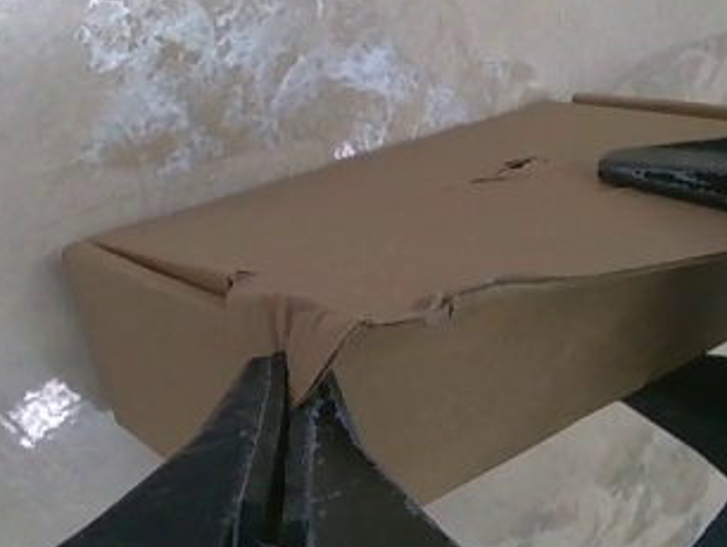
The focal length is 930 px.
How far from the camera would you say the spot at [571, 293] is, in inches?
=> 7 inches.
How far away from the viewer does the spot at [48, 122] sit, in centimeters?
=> 24 centimeters.
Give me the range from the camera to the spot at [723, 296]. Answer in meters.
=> 0.22 meters.
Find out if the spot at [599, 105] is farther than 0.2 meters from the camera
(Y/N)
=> Y.
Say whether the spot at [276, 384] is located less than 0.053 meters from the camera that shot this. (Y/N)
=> N.
